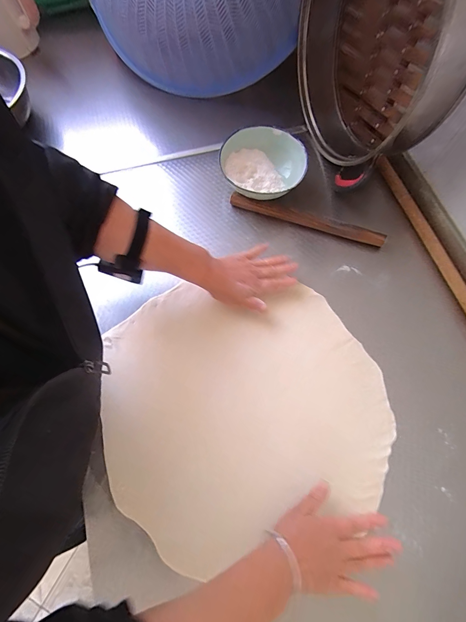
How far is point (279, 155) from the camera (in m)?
0.535
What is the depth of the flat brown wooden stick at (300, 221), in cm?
55.7
